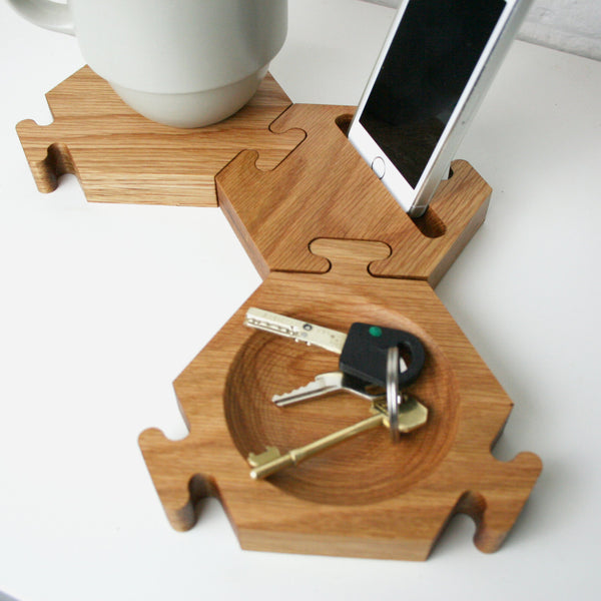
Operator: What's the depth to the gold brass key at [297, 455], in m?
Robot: The gold brass key at [297, 455] sits about 0.382 metres away.
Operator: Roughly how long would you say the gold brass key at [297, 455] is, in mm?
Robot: Roughly 67 millimetres at its longest.
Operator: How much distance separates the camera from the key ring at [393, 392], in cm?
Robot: 38.6 centimetres.
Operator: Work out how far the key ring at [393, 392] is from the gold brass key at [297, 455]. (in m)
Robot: 0.041 metres or so.
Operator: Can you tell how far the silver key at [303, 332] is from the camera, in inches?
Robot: Somewhere near 16.6 inches.
